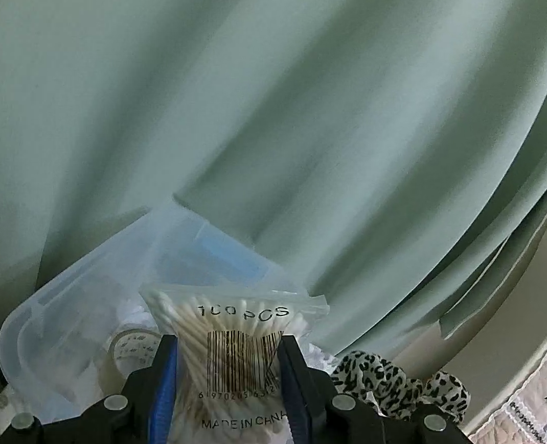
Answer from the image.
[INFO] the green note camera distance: no green note visible
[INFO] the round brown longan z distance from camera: not visible
